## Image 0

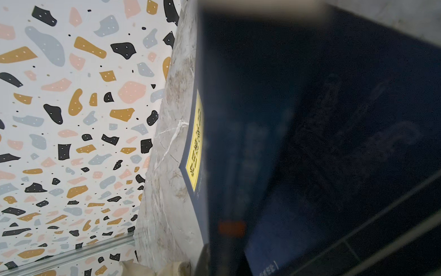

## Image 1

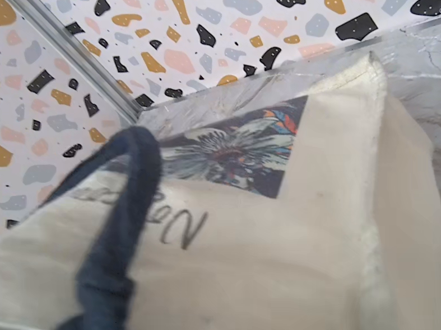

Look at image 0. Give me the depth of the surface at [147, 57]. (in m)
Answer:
~0.415 meters.
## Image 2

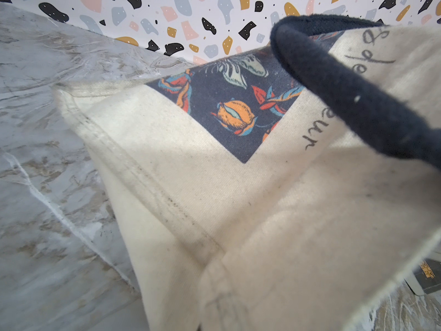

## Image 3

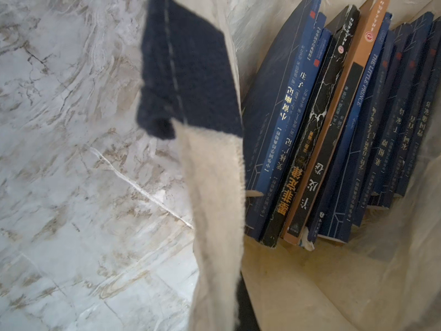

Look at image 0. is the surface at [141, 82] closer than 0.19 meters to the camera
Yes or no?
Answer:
No.
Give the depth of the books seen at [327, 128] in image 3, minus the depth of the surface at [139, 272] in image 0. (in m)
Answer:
-0.165 meters.
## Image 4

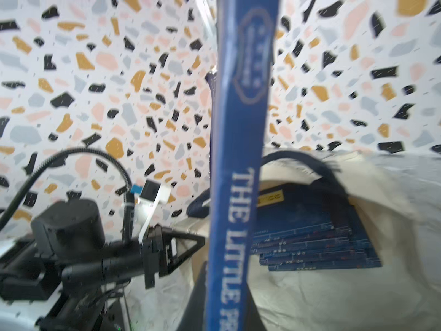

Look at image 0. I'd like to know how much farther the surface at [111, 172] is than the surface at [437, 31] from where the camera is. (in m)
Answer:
~0.487 meters.
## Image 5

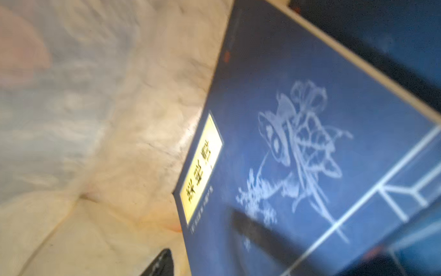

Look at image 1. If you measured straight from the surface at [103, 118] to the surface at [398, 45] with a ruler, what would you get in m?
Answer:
~0.602 meters.
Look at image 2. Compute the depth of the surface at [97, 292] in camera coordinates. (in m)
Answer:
~0.174 meters.
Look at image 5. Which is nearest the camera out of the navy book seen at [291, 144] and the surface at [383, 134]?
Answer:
The surface at [383, 134].
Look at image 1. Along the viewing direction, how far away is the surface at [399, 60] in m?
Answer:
~0.441 meters.
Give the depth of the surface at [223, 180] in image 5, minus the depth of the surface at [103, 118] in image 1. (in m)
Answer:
-0.702 meters.
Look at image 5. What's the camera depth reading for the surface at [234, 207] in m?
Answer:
~0.120 meters.
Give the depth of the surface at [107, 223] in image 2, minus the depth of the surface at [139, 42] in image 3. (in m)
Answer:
-0.122 meters.
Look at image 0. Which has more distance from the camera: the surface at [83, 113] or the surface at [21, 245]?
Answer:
The surface at [21, 245].
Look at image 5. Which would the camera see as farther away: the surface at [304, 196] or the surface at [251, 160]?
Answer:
The surface at [251, 160].
